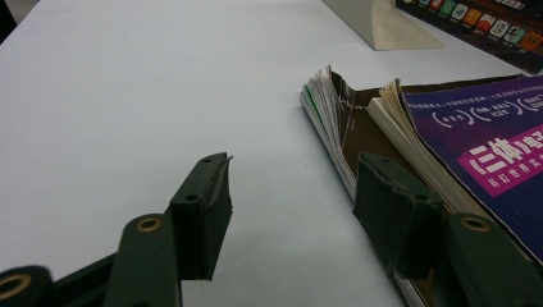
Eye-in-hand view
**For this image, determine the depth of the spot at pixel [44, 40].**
229 millimetres

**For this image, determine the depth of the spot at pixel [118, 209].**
131 millimetres

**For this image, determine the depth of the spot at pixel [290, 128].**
179 millimetres

